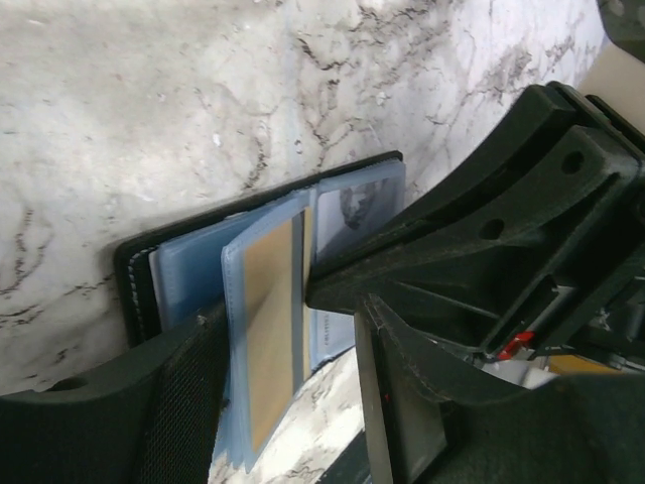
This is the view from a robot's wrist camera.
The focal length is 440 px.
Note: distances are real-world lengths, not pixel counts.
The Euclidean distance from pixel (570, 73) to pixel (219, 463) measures 519 millimeters.
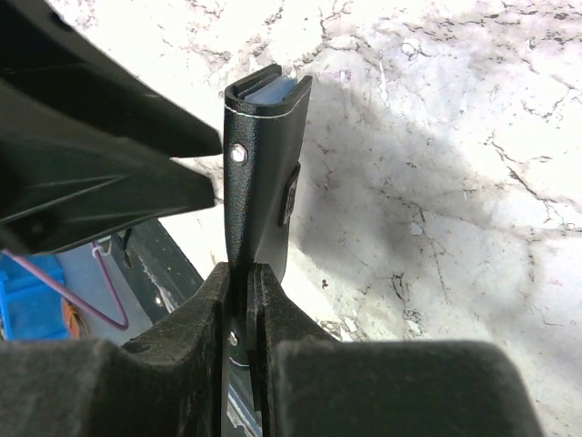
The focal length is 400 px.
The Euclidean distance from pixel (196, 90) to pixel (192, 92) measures 7 millimeters.
